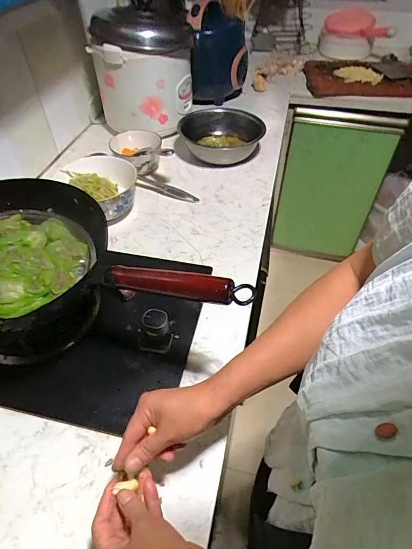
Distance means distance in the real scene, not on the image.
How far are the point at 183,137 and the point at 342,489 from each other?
845mm

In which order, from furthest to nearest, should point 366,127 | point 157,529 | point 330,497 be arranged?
point 366,127, point 157,529, point 330,497

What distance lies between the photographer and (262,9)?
149.9 centimetres

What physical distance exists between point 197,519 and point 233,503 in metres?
0.814

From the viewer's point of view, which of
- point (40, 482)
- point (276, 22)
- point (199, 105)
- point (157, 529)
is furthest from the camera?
point (276, 22)

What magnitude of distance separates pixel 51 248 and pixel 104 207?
0.169 metres

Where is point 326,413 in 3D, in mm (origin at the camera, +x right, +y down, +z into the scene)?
(74, 85, 216)

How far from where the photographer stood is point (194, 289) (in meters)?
0.400

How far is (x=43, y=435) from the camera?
46.8 centimetres

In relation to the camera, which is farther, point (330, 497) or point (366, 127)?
point (366, 127)

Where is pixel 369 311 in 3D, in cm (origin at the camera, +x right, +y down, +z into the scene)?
(10.6, 2.4, 23.1)

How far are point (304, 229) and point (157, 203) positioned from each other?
0.955 metres

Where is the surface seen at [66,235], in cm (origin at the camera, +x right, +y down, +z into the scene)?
(-23.0, -6.4, 57.8)

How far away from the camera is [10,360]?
53.1 cm

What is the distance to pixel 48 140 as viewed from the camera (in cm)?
90.0

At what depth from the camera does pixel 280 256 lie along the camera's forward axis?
5.652ft

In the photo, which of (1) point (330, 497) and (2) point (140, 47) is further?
(2) point (140, 47)

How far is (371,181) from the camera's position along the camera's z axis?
141.3cm

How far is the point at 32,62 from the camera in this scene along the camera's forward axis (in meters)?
0.829

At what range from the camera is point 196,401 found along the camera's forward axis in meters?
0.364

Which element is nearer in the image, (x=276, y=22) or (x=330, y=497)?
(x=330, y=497)

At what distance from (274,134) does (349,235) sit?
2.338 feet

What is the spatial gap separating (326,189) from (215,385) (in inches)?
50.74
